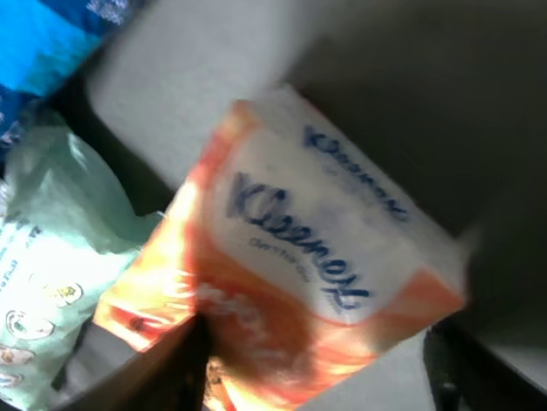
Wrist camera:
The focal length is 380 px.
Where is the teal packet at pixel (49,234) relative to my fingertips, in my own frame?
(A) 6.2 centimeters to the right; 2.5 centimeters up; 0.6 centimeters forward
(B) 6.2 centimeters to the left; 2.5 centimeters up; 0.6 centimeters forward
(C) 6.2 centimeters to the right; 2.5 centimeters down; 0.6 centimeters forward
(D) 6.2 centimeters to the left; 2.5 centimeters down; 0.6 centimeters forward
(B)

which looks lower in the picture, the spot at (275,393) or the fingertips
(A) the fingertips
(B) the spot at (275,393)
(B)

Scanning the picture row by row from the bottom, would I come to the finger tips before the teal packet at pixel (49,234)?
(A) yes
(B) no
(A)

